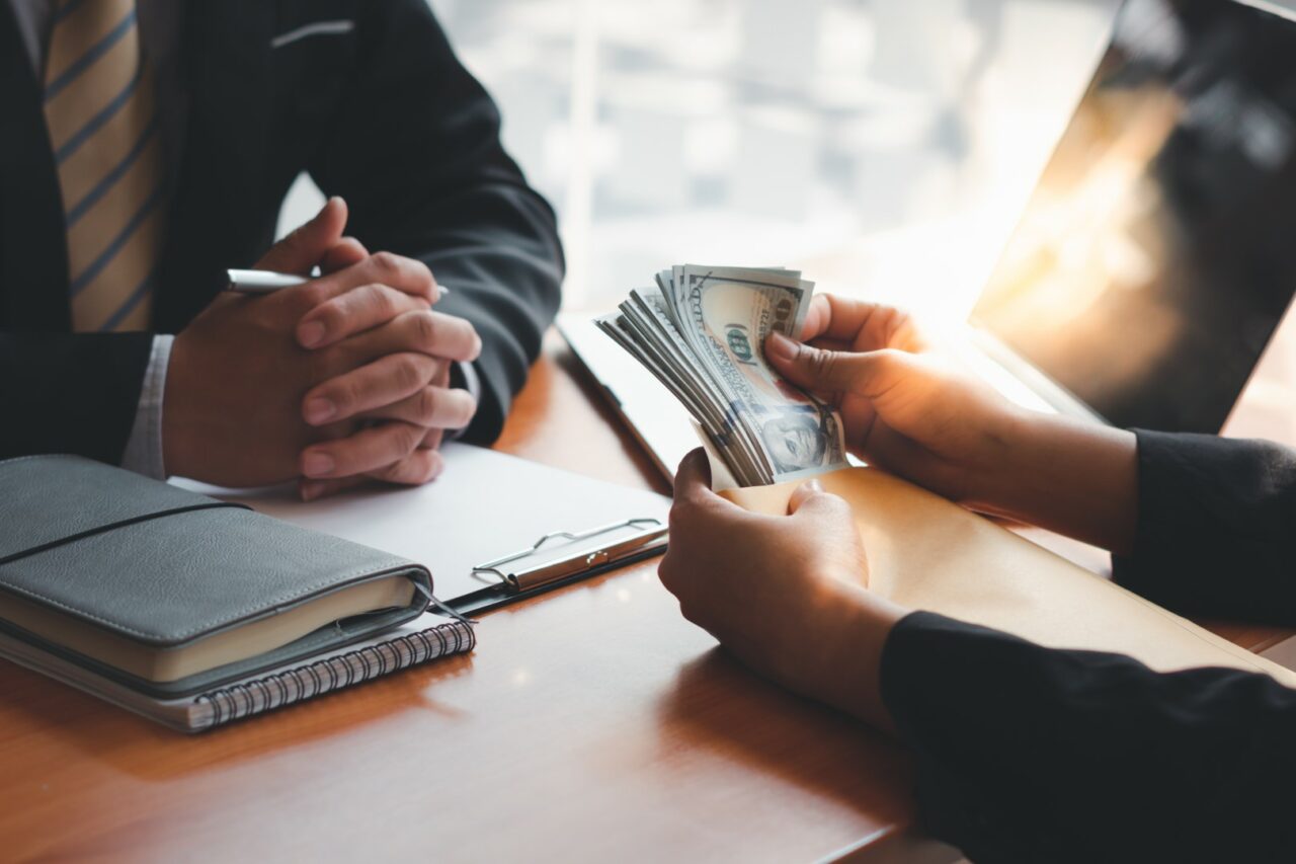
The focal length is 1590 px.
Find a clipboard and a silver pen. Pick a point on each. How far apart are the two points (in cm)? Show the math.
Clipboard: pixel (484, 525), depth ~ 83.7 cm
Silver pen: pixel (275, 281), depth ~ 90.2 cm
Difference across the image ~ 18.4 cm
Depth difference = 90.2 - 83.7 = 6.5 cm
Distance = sqrt(difference across the image**2 + depth difference**2) = sqrt(18.4**2 + 6.5**2) = 19.5 cm
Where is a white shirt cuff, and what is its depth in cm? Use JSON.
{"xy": [149, 415], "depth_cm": 87.3}
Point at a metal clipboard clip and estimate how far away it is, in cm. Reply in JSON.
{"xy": [577, 555], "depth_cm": 79.8}
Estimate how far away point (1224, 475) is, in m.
0.818
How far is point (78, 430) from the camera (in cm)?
86.8
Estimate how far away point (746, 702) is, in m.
0.711
